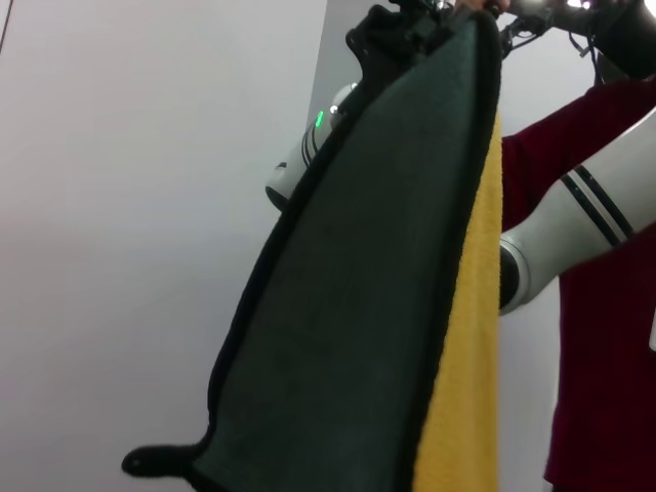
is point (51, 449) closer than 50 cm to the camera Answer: no
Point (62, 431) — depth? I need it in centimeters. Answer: Somewhere near 73.1 cm.
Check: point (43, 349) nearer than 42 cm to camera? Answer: no
